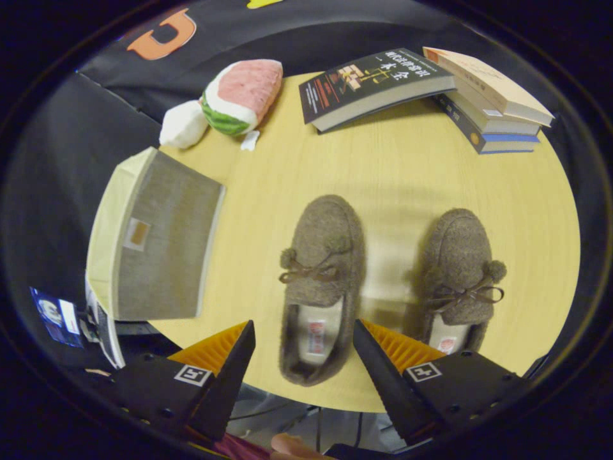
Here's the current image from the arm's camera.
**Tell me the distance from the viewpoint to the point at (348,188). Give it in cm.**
27.7 centimeters.

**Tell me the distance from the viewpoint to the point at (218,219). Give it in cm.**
33.9 centimeters.

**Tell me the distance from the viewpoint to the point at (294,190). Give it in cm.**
30.5 centimeters.

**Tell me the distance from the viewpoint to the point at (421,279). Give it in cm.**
20.9 centimeters.

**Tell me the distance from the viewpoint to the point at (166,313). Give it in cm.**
23.7 centimeters.

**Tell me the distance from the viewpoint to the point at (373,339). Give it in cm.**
10.4 centimeters.

